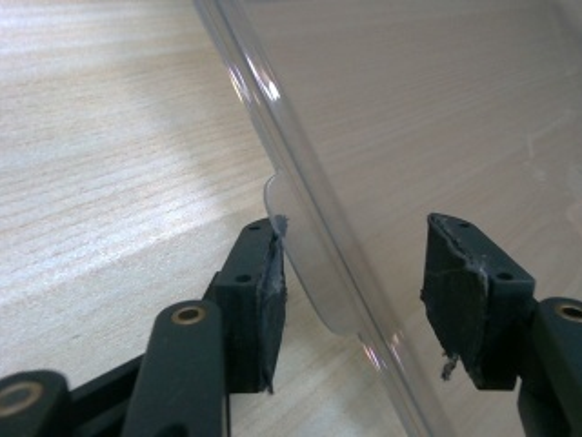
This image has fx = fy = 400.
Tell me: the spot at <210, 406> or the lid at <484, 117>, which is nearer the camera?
the spot at <210, 406>
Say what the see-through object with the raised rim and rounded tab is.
It is a clear plastic lid or tray with a tab on its edge.
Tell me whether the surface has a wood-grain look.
Yes, it does.
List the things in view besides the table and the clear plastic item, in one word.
Gripper
